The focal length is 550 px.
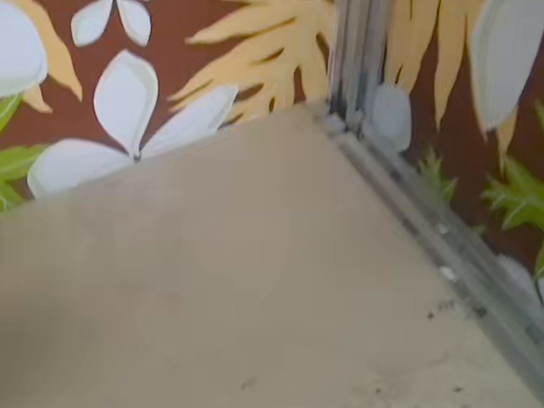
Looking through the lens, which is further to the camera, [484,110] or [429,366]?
[484,110]

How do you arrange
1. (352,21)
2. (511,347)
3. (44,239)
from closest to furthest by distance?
(511,347) → (44,239) → (352,21)

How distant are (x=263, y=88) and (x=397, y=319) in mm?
272

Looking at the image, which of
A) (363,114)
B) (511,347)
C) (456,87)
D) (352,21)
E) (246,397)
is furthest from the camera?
(363,114)

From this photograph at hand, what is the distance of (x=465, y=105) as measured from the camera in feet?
1.736

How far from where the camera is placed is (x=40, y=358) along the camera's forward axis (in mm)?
408

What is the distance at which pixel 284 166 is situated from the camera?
1.825ft

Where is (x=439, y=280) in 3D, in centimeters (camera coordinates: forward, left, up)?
(46.7, -11.3, -5.5)

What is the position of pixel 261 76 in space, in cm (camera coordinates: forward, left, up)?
(60.4, 1.7, 11.7)

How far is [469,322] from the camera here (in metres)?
0.442

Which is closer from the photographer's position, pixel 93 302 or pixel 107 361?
pixel 107 361

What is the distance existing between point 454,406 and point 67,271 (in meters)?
0.303

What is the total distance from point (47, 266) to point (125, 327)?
0.341 ft

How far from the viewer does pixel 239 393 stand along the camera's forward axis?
39.6 centimetres

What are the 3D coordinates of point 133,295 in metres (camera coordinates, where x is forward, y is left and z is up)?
(0.453, 0.112, -0.071)

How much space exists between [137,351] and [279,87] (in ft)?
1.038

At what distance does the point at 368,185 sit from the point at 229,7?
19.2cm

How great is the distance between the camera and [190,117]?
59.3 centimetres

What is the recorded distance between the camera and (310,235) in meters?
0.496

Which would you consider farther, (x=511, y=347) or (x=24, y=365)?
(x=511, y=347)

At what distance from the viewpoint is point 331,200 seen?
0.523m

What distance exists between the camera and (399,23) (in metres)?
0.579

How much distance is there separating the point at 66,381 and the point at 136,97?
0.895 ft
